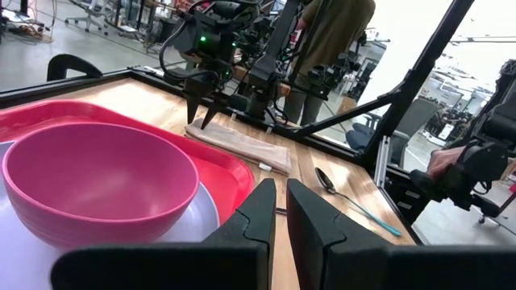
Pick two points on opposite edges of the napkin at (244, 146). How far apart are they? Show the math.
Physical size ≈ 24.1 cm
Endpoints: (186, 126), (290, 163)
Apparent size = √((290 − 186)² + (163 − 126)²) = 110 px
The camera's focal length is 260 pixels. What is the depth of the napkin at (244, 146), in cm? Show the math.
Distance = focal length × physical size ÷ apparent size = 260 × 24.1 ÷ 110 = 57.0 cm
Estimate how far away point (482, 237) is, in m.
2.944
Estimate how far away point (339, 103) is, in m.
4.373
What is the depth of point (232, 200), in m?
0.405
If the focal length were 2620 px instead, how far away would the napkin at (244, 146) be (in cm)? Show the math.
Distance = focal length × physical size ÷ apparent size = 2620 × 24.1 ÷ 110 = 574.0 cm
